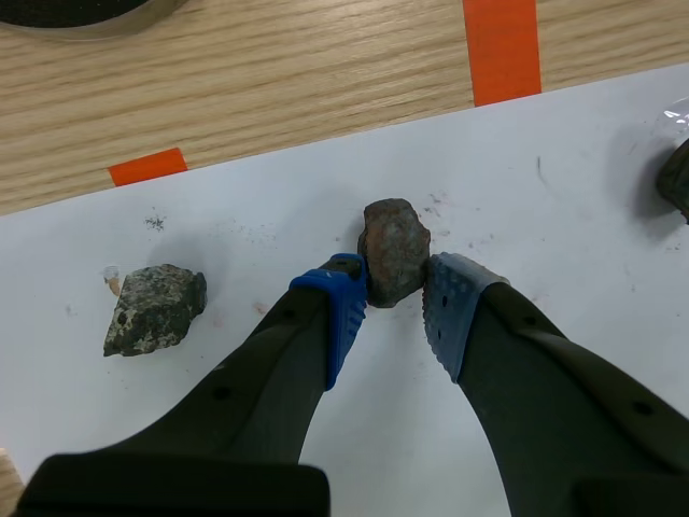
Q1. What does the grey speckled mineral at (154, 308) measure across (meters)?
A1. Approximately 0.019 m.

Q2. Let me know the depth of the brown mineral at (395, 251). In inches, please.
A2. Approximately 5.0 in.

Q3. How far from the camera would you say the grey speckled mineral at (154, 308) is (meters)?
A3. Approximately 0.102 m.

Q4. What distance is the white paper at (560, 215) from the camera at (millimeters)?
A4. Approximately 131 mm.

